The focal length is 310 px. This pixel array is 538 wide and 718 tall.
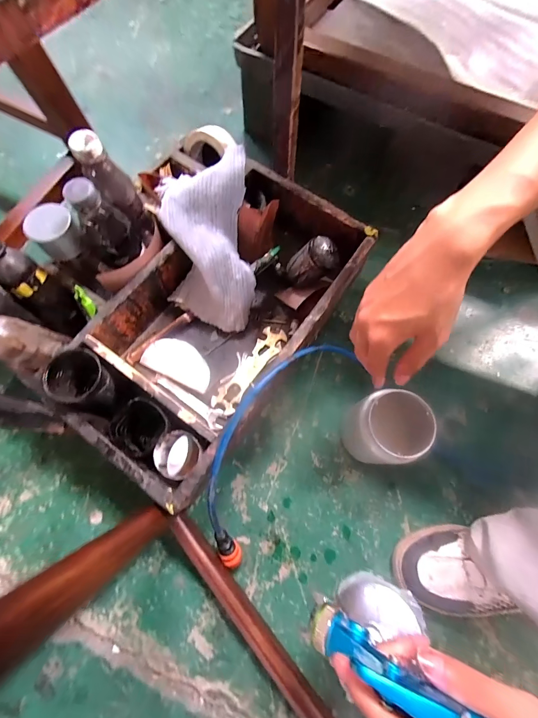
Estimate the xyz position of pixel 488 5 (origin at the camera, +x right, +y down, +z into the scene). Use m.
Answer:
(0.430, -0.691, 0.599)

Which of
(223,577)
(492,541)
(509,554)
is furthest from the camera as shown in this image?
(223,577)

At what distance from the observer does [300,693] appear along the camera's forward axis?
1.162ft

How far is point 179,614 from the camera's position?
40.1 cm

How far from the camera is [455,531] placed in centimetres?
40.9

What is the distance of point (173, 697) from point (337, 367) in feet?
1.564

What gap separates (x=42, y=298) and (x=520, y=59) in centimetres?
87.3

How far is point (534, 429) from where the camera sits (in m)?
0.481

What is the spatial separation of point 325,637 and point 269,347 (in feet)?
1.169

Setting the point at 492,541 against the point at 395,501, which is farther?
the point at 395,501

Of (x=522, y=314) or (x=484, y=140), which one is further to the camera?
(x=522, y=314)

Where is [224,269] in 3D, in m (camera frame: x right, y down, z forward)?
(-0.066, -0.133, 0.454)

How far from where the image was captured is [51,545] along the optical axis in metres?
0.422

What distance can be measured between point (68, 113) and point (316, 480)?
0.648 meters

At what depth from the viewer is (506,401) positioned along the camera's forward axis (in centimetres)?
50.2

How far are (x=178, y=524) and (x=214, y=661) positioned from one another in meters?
0.172

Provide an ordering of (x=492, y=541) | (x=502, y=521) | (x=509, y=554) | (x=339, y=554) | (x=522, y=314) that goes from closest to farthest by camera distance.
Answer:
(x=509, y=554)
(x=492, y=541)
(x=502, y=521)
(x=339, y=554)
(x=522, y=314)

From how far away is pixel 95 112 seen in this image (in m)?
0.712

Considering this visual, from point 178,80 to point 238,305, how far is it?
27.75 inches

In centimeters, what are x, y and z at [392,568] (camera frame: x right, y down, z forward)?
(16.9, 28.6, 41.9)

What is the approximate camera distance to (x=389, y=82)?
477 mm

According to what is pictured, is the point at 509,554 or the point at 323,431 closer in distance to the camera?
the point at 509,554

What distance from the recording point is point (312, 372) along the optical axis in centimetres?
50.3
